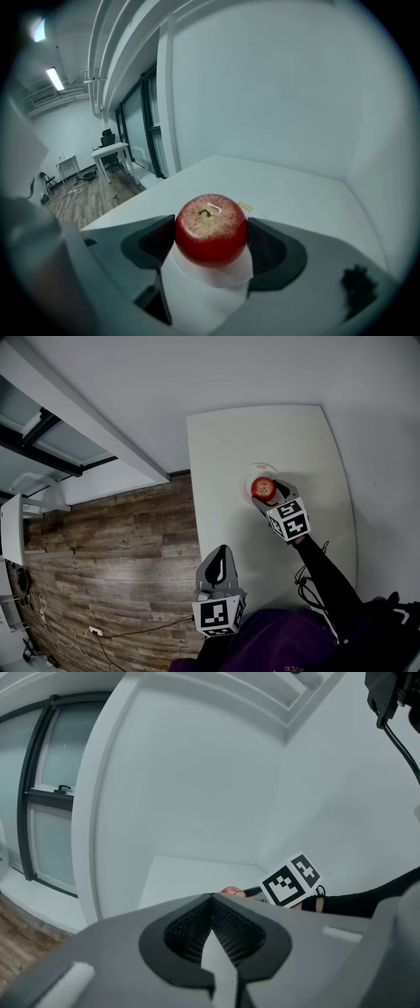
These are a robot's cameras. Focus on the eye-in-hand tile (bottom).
Given the spot at pixel (281, 767) and the spot at pixel (205, 907), return the one closer to the camera. Answer in a sentence.
I'd say the spot at pixel (205, 907).
Given the spot at pixel (182, 844) and the spot at pixel (244, 861), return the one closer to the camera. Answer in a sentence.
I'd say the spot at pixel (182, 844).
Given the spot at pixel (150, 812) and the spot at pixel (328, 863), return the one closer to the camera. Answer in a sentence.
I'd say the spot at pixel (328, 863).
I need to know: is the spot at pixel (234, 838) over 50 cm from the camera? Reply YES or NO.
YES.
